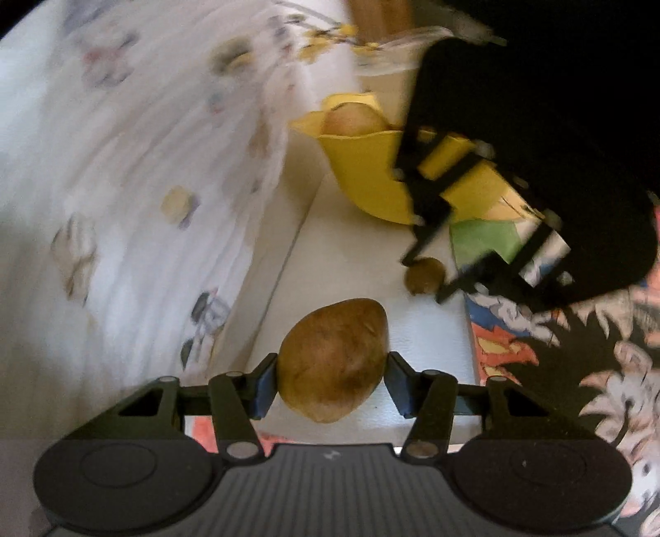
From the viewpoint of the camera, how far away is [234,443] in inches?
2.42

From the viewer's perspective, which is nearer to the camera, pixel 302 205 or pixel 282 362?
pixel 282 362

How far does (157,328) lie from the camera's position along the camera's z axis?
10.2cm

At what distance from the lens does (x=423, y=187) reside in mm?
158

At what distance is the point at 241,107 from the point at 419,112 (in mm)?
85

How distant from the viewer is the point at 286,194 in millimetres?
247

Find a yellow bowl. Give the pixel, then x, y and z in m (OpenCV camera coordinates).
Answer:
[367, 174], at (0.025, -0.078, 0.205)

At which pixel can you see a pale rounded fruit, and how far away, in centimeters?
(351, 120), 20.4 centimeters

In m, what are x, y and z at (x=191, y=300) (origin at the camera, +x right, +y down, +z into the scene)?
(-0.058, 0.006, 0.117)

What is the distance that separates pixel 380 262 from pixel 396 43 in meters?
0.171

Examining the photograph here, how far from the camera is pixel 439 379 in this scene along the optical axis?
9.2cm

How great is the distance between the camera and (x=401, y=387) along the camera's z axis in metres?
0.106

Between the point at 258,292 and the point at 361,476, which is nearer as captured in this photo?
the point at 361,476

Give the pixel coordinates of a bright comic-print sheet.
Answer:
(578,372)

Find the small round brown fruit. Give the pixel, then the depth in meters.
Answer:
[425, 281], 0.194 meters

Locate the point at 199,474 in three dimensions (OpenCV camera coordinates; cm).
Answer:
(-2.6, 3.7, 4.8)

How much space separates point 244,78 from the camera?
12.4 centimetres

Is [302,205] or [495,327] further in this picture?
[302,205]

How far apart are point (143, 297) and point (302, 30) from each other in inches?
9.17

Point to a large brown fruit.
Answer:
(334,359)

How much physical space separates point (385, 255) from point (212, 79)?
17.2 centimetres

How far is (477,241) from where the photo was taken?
222mm
